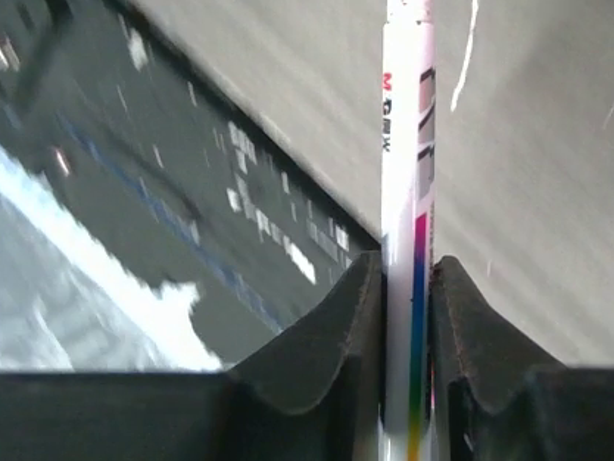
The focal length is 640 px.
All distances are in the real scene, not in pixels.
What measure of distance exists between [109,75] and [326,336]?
0.222 meters

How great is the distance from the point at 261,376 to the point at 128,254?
9.97 inches

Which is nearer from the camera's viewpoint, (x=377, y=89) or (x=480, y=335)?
(x=480, y=335)

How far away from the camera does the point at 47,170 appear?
1.061ft

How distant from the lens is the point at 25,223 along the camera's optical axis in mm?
349

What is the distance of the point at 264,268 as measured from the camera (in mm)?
288

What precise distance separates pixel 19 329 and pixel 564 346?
301mm

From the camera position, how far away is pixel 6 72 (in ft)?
1.003

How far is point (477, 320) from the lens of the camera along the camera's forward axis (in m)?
0.098

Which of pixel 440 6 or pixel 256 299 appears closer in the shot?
pixel 440 6

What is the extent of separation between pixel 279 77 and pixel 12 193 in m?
0.171

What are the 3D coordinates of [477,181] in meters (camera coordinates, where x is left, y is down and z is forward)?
(-0.062, -0.017, 0.223)

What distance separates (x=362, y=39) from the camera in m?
0.221

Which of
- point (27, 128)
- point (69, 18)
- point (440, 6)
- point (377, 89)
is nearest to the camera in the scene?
point (440, 6)

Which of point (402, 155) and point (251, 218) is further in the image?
point (251, 218)

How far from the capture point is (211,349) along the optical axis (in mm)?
323

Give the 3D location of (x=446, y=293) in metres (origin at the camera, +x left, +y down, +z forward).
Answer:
(-0.025, 0.011, 0.110)

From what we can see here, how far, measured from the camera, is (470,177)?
22.3 cm

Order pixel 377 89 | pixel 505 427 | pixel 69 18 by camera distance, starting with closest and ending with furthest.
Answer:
pixel 505 427
pixel 377 89
pixel 69 18

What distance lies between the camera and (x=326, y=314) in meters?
0.104

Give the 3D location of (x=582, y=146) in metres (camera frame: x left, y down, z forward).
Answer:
(-0.091, -0.028, 0.199)

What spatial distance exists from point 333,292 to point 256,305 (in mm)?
185

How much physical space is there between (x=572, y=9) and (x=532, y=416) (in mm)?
180
